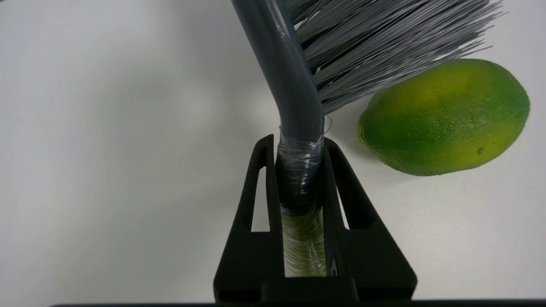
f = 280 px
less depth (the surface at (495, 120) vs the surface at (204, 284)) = The surface at (495, 120)
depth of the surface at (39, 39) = 22 centimetres
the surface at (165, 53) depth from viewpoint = 21 centimetres
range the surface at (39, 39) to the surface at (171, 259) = 21 centimetres
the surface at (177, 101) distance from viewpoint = 21 centimetres
